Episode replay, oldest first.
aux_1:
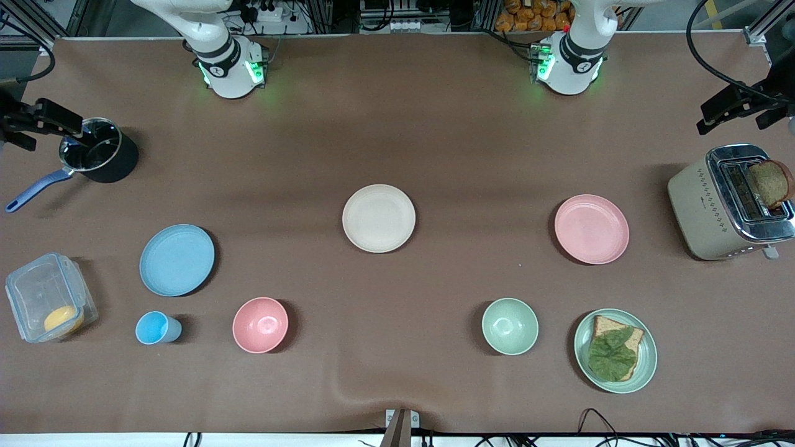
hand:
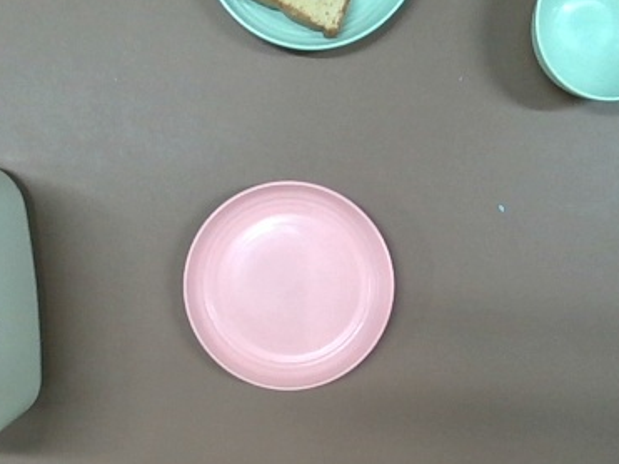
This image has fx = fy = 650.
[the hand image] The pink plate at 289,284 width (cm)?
~20.3 cm
